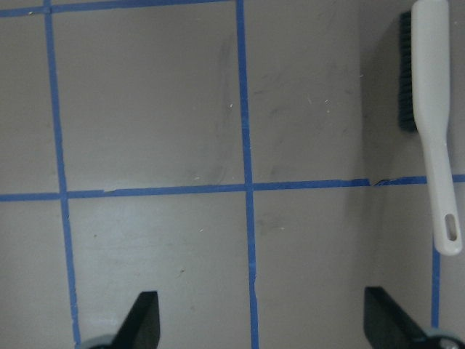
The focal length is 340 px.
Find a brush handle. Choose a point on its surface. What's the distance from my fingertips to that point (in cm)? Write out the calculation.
Where the fingertips would meet: pixel (259, 297), depth ≈ 16.0 cm
Brush handle: pixel (446, 223), depth ≈ 35.5 cm
Forward = object depth - fingertip depth = 35.5 - 16.0 = 19.5 cm
Right of the fingertips ≈ 21.3 cm
Down from the fingertips ≈ -0.7 cm
Distance = √(forward² + right² + down²) = √(19.5² + 21.3² + (-0.7)²) = 28.9 cm
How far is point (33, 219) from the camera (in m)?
0.45
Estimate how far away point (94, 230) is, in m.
0.45
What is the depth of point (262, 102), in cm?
42.4
